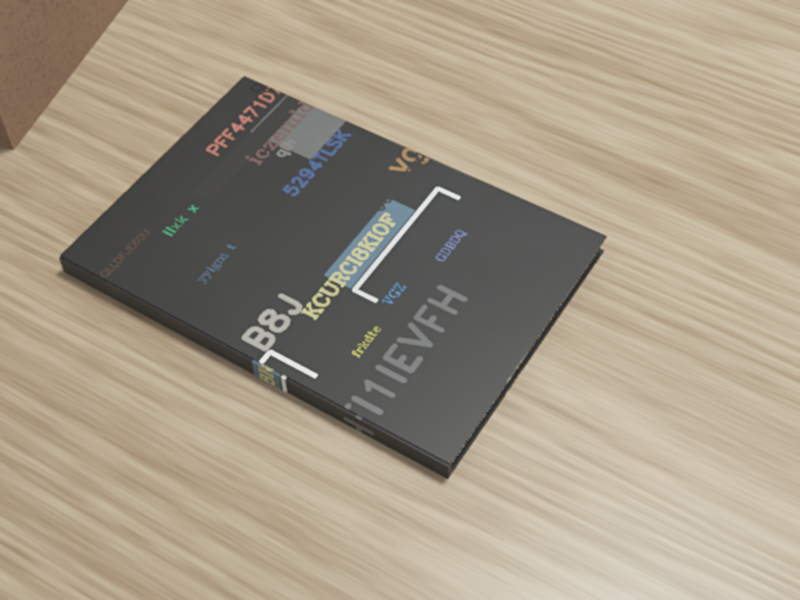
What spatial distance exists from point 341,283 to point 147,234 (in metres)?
0.085

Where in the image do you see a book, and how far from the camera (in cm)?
(340, 268), 50.0 cm

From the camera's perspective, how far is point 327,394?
1.518 ft

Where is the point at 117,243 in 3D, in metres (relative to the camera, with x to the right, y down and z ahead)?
(-0.116, -0.023, 0.509)

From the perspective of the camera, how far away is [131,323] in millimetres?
497

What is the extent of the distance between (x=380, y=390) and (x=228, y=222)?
10.6 centimetres

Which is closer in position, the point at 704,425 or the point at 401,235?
the point at 704,425

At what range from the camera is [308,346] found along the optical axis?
476 mm

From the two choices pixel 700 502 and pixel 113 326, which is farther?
pixel 113 326

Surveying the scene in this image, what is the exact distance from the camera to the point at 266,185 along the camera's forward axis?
0.528 m

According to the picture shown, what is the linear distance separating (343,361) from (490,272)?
7.2 cm

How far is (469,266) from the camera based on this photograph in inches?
19.67

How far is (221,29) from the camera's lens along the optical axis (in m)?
0.606

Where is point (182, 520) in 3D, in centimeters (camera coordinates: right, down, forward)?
(-7.8, 7.9, 44.3)

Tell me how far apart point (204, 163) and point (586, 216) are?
0.545 feet

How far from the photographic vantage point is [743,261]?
51.2cm

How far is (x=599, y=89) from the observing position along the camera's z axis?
57.6 cm

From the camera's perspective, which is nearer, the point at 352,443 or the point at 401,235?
the point at 352,443
